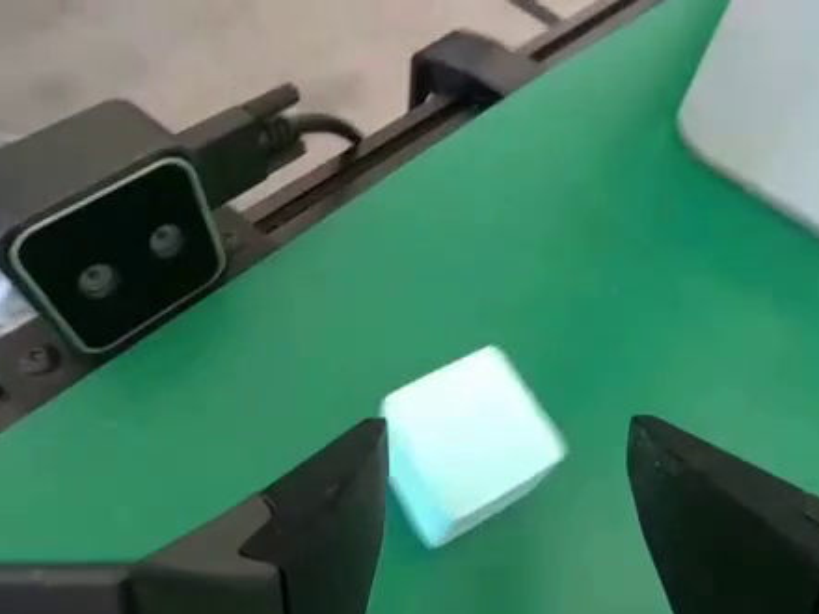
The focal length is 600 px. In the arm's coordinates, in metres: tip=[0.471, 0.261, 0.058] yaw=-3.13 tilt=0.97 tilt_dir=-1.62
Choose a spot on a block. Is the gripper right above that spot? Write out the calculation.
Block: at (473, 443)
Going straight down, the gripper lands at: (491, 478)
Offset right in the image ≈ -0.004 m
Offset up in the image ≈ 0.007 m
Image right, in the arm's axes = (cos(yaw), sin(yaw)) = (cos(-3.13), sin(-3.13)) = (-1.000, -0.012)
Image up, in the arm's axes = (-sin(yaw), cos(yaw)) = (0.012, -1.000)
Move = offset right × image right + offset up × image up = -0.004 × (-1.000, -0.012) + 0.007 × (0.012, -1.000) = (0.004, -0.007) m
New position = tip + move = (0.471, 0.261) + (0.004, -0.007) = (0.475, 0.254) m
Length of the move = √(0.004² + (-0.007)²) = 0.008 m
Lined up (within 0.02 m)? 0.008 < 0.02, so yes
